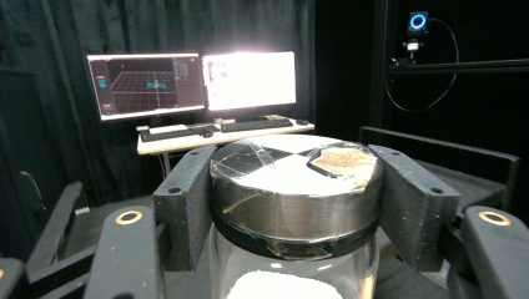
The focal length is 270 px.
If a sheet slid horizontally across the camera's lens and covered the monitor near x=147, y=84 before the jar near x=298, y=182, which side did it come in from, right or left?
left
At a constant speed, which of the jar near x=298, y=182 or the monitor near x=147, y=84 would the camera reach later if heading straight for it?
the monitor
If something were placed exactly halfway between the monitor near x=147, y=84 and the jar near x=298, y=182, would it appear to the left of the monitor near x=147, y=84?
no
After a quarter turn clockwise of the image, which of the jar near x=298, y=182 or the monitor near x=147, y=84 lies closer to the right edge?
the monitor
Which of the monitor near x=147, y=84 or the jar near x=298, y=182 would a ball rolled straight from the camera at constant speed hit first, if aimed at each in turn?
the jar
